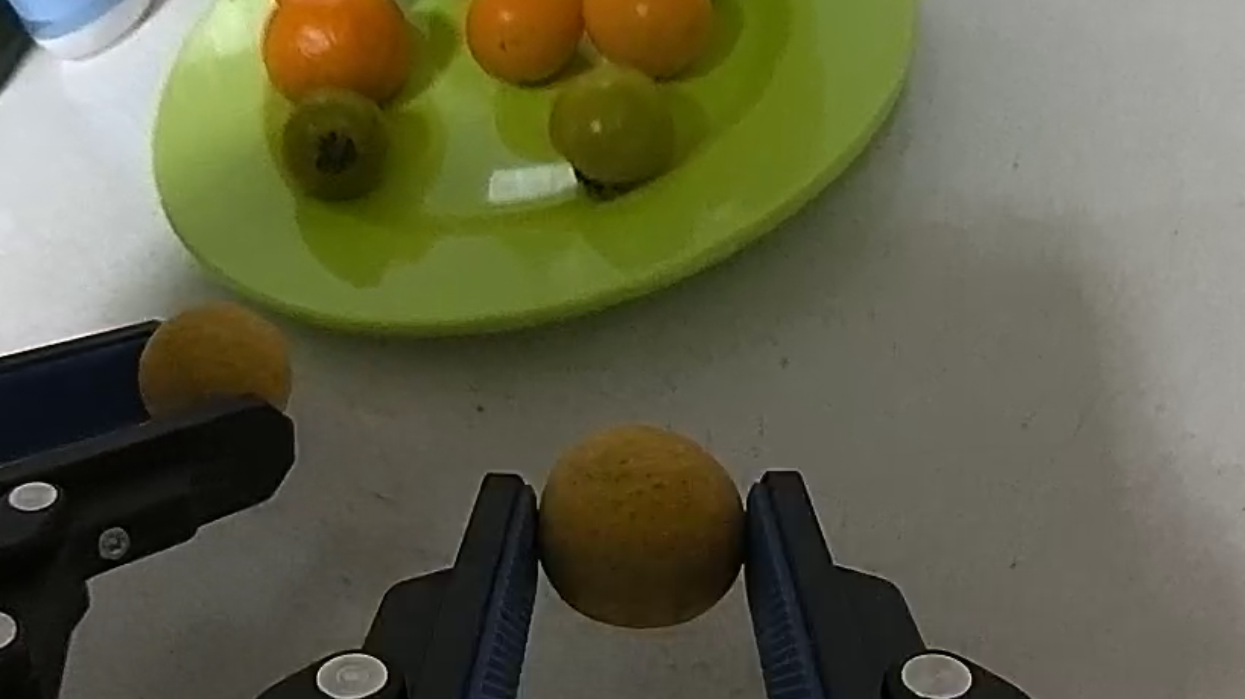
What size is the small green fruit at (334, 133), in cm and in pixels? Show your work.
Physical size ≈ 2.8 cm
Edges: (334, 90), (334, 201)
Apparent size = 201 - 90 = 111 px
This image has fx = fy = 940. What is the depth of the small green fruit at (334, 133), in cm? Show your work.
Distance from the camera = focal length × physical size / apparent size = 940 × 2.8 / 111 = 23.7 cm
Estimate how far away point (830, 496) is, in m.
0.174
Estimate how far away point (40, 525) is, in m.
0.094
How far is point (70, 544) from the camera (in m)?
0.100
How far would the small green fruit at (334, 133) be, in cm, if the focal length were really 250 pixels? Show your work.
Distance from the camera = focal length × physical size / apparent size = 250 × 2.8 / 111 = 6.3 cm
